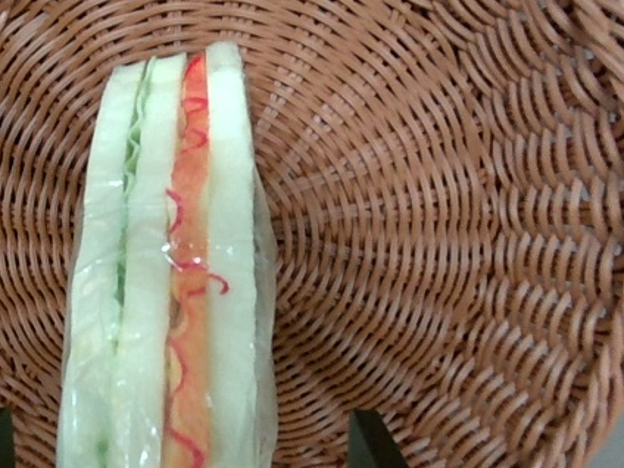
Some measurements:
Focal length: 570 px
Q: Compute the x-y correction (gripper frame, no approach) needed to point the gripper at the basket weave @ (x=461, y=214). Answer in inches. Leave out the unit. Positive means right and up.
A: [4.0, 2.0]
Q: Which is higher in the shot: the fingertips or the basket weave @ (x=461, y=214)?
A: The basket weave @ (x=461, y=214)
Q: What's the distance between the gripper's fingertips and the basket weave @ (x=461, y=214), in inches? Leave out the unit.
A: 5.1
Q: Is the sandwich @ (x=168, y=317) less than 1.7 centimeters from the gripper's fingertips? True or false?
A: False
